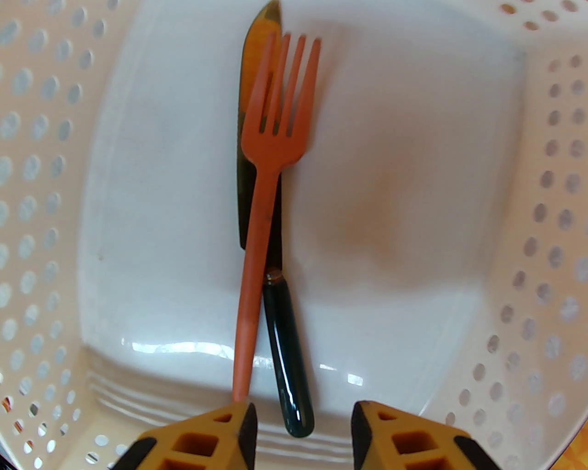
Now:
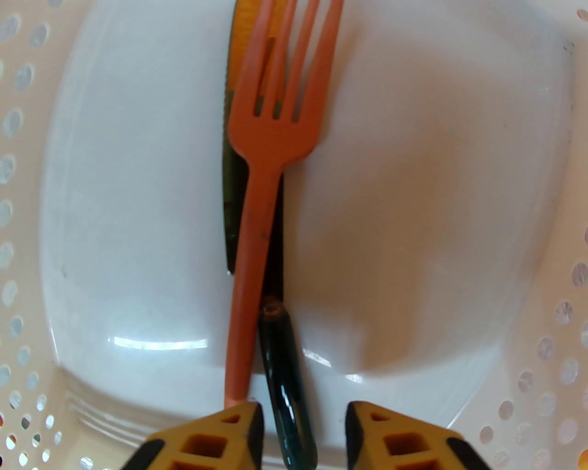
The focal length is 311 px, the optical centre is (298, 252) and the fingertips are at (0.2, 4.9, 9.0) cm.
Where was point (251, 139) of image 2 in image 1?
[257, 149]
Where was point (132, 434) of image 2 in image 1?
[148, 408]
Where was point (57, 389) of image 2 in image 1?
[80, 369]
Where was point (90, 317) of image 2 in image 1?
[119, 297]
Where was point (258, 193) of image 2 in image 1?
[263, 186]
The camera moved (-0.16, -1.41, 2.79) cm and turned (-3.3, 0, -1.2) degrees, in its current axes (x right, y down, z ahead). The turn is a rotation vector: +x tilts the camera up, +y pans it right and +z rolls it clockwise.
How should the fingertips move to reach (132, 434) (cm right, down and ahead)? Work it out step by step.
Same point in image 1: (148, 408)
Lens distortion: too large to triangulate
Depth by eye ≈ 11.6 cm
Right of the camera ≈ -8.3 cm
Down from the camera ≈ 9.1 cm
Offset = (right, down, depth) - fingertips = (-8.3, 9.1, 11.6) - (0.2, 4.9, 9.0) = (-8.5, 4.2, 2.6) cm
If I closed now, would that point be between the fingertips? no
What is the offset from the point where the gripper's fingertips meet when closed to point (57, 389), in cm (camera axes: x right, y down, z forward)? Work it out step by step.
Same point in image 1: (80, 369)
Lens distortion: too large to triangulate
Depth by eye ≈ 10.2 cm
Right of the camera ≈ -12.0 cm
Down from the camera ≈ 6.8 cm
Offset = (right, down, depth) - fingertips = (-12.0, 6.8, 10.2) - (0.2, 4.9, 9.0) = (-12.2, 1.9, 1.2) cm
If I closed now, would that point be between the fingertips? no
